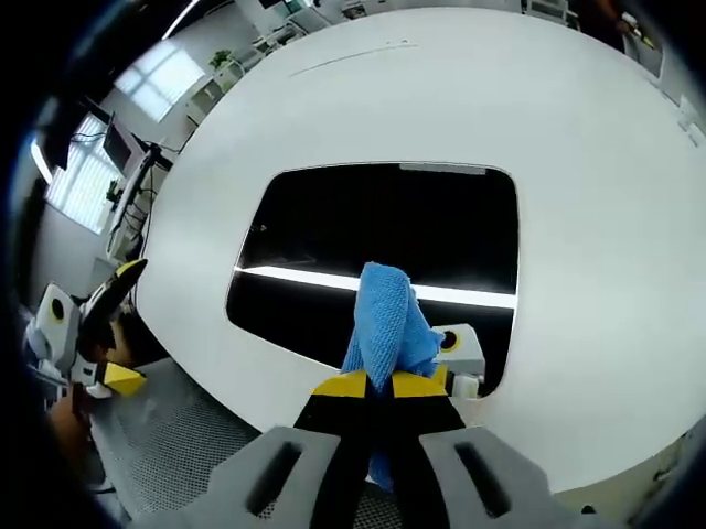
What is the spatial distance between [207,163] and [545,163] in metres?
0.518

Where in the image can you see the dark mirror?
[331,237]

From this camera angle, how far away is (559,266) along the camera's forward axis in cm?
11.2

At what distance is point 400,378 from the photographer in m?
0.088

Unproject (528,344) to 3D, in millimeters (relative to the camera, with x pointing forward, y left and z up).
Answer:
(106, -95, -45)

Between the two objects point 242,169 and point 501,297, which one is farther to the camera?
point 242,169

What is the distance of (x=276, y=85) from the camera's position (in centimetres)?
38.5

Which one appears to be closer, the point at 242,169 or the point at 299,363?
the point at 299,363

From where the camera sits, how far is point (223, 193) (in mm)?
268

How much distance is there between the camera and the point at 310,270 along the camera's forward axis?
0.166 metres

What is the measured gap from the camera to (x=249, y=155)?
277 mm

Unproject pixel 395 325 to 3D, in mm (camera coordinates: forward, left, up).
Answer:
(99, -13, -25)

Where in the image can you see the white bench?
[596, 220]

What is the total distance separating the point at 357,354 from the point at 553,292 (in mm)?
123

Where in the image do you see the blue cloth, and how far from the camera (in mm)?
(386, 320), 100 mm

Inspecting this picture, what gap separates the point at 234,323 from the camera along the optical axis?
0.178m

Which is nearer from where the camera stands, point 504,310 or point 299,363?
point 504,310

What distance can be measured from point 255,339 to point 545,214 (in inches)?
9.58

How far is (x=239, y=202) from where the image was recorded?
0.241 meters

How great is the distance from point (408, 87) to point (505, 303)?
26.5cm
